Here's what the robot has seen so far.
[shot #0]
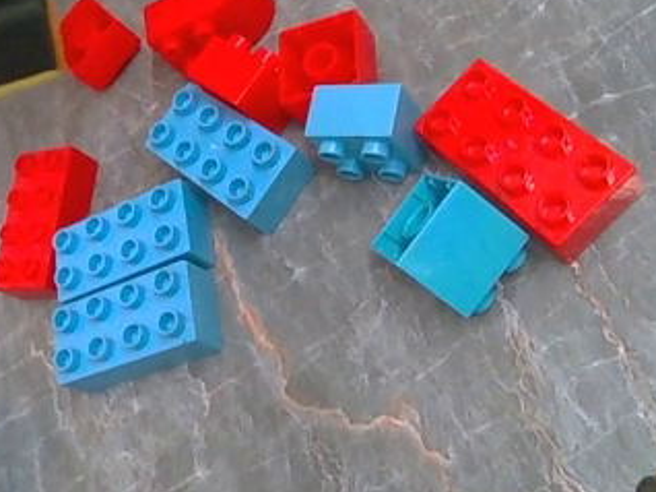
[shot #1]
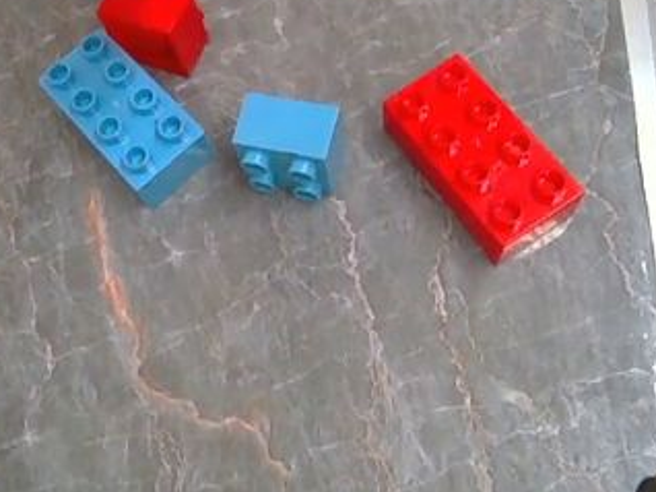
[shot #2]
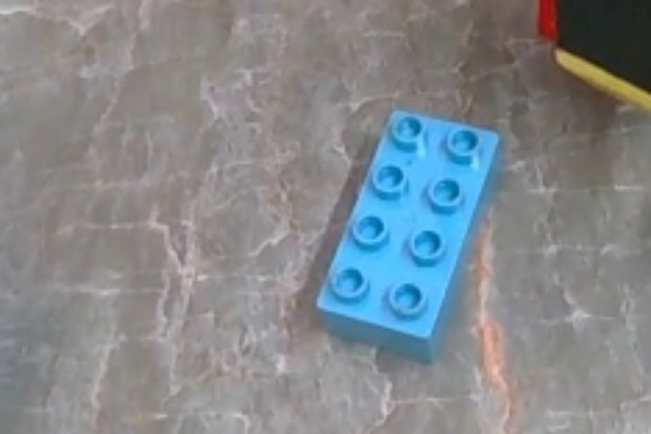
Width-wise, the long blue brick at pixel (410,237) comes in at 32 mm.
